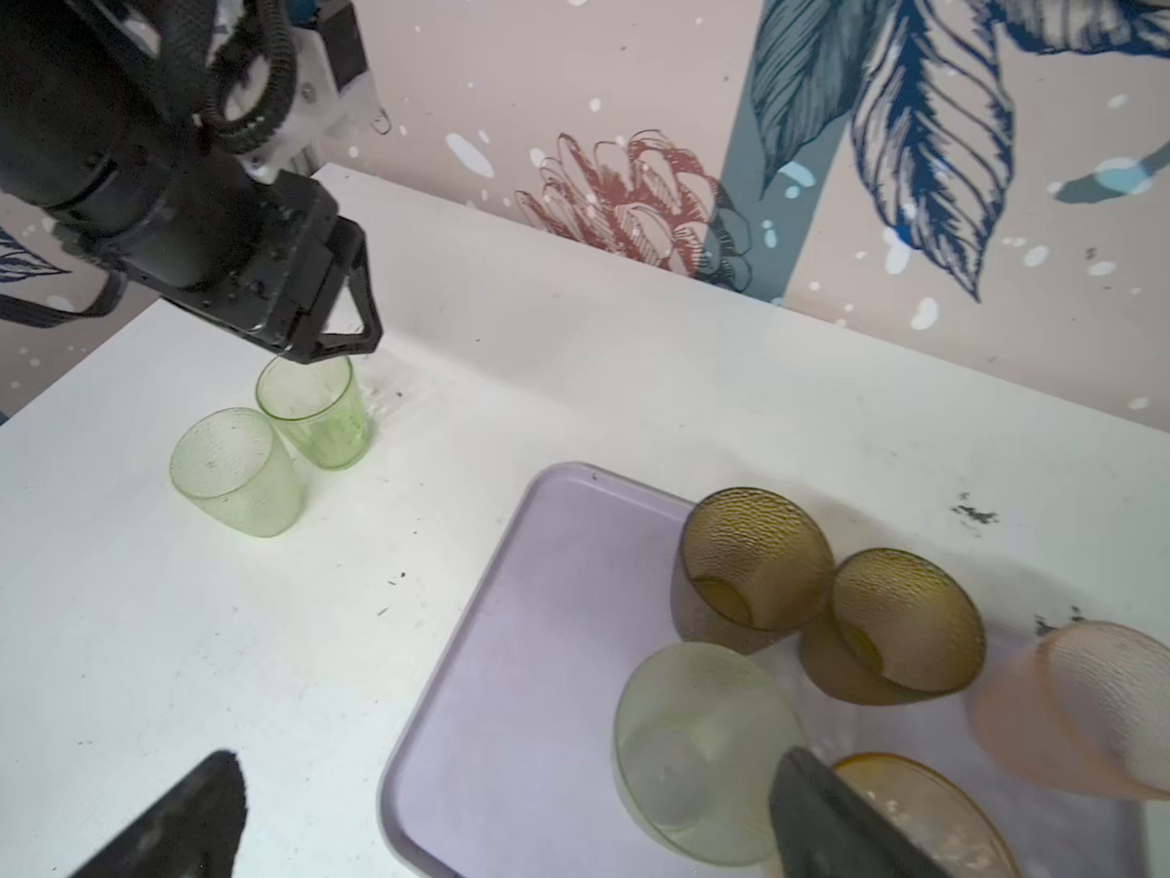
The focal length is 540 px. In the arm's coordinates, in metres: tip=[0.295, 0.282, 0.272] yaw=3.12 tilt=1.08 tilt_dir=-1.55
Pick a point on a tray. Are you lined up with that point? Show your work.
Tray: at (504, 817)
Going straight down, the gripper lands at: (547, 840)
Error right in the picture ≈ -0.024 m
Error up in the picture ≈ 0.010 m
Picture right, in the arm's axes = (cos(yaw), sin(yaw)) = (cos(3.12), sin(3.12)) = (-1.000, 0.022)
Picture up, in the arm's axes = (-sin(yaw), cos(yaw)) = (-0.022, -1.000)
Move = error right · picture right + error up · picture up = -0.024 · (-1.000, 0.022) + 0.010 · (-0.022, -1.000) = (0.024, -0.011) m
New position = tip + move = (0.295, 0.282) + (0.024, -0.011) = (0.319, 0.271) m
Distance to move = √(0.024² + (-0.011)²) = 0.026 m
Lined up (within 0.02 m)? 0.026 ≥ 0.02, so no
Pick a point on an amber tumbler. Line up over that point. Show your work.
Amber tumbler: at (753, 571)
Going straight down, the gripper lands at: (547, 840)
Error right in the picture ≈ 0.140 m
Error up in the picture ≈ 0.133 m
Picture right, in the arm's axes = (cos(yaw), sin(yaw)) = (cos(3.12), sin(3.12)) = (-1.000, 0.022)
Picture up, in the arm's axes = (-sin(yaw), cos(yaw)) = (-0.022, -1.000)
Move = error right · picture right + error up · picture up = 0.140 · (-1.000, 0.022) + 0.133 · (-0.022, -1.000) = (-0.143, -0.130) m
New position = tip + move = (0.295, 0.282) + (-0.143, -0.130) = (0.152, 0.152) m
Distance to move = √((-0.143)² + (-0.130)²) = 0.193 m
Lined up already (within 0.02 m)? 0.193 ≥ 0.02, so no
